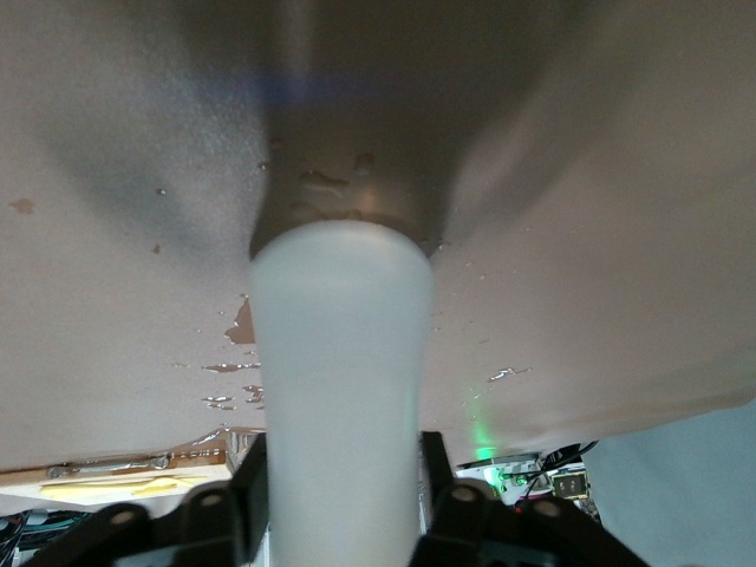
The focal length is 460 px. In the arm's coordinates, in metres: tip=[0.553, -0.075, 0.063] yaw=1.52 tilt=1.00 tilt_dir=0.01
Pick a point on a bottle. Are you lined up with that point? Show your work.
Bottle: at (340, 378)
Where the gripper would land if lowered vertically: (337, 281)
Offset right in the picture ~ 0.001 m
Offset up in the picture ~ 0.036 m (measured in the arm's xy plane; from this camera angle, the point appears below the landing spot)
Picture right, in the arm's axes = (cos(yaw), sin(yaw)) = (cos(1.52), sin(1.52)) = (0.051, 0.999)
Picture up, in the arm's axes = (-sin(yaw), cos(yaw)) = (-0.999, 0.051)
Move = offset right * picture right + offset up * picture up = 0.001 * (0.051, 0.999) + 0.036 * (-0.999, 0.051) = (-0.036, 0.003) m
Goal = tip + move = (0.553, -0.075) + (-0.036, 0.003) = (0.517, -0.072) m
Length of the move = sqrt((-0.036)**2 + 0.003**2) = 0.036 m
Lined up (within 0.02 m)? 0.036 >= 0.02, so no
